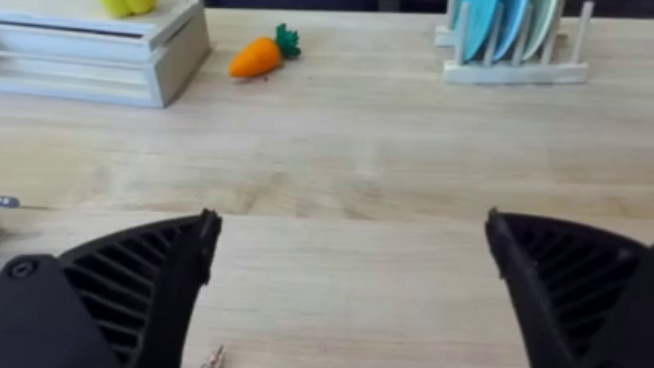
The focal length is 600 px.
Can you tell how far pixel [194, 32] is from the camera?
It's roughly 0.544 m from the lens.
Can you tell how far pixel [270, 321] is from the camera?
It's roughly 0.345 m from the lens.
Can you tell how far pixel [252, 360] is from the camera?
It's roughly 0.327 m from the lens.
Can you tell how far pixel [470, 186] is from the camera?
It's roughly 0.426 m from the lens.
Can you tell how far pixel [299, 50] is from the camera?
It's roughly 0.567 m from the lens.
